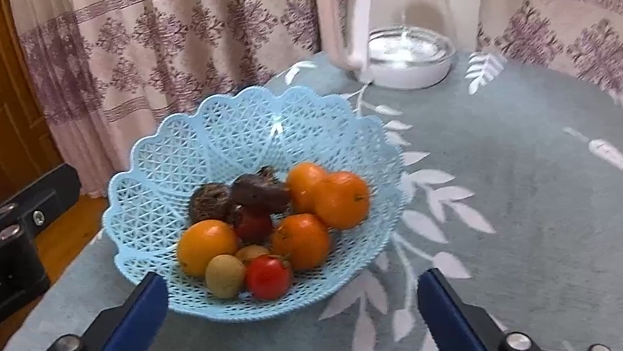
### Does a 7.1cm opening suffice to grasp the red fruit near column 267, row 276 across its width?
yes

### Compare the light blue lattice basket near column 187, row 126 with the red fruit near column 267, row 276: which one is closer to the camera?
the red fruit

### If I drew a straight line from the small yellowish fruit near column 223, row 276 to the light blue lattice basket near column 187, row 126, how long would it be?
15.8cm

